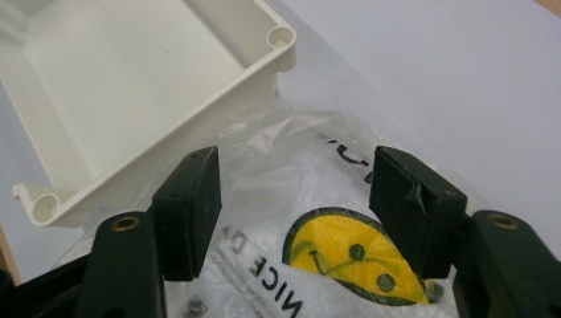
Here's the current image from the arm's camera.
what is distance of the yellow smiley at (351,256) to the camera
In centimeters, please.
Around 20.9 centimeters.
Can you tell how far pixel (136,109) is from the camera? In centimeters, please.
Estimated at 27.0 centimeters.
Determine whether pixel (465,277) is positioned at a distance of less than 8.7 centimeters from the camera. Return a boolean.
True
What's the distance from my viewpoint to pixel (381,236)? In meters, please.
Its depth is about 0.211 meters.
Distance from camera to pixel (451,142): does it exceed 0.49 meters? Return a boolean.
False
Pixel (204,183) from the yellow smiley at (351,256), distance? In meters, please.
Somewhere around 0.158 meters.
